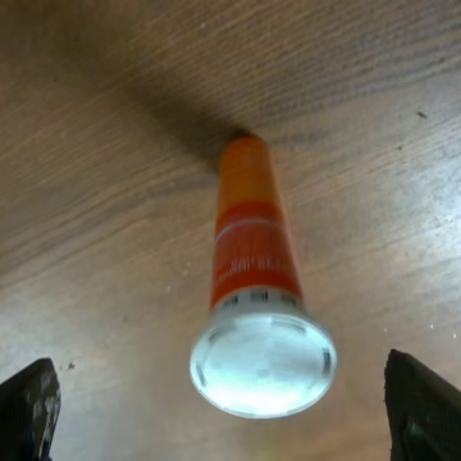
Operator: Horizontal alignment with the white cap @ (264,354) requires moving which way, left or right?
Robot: Right
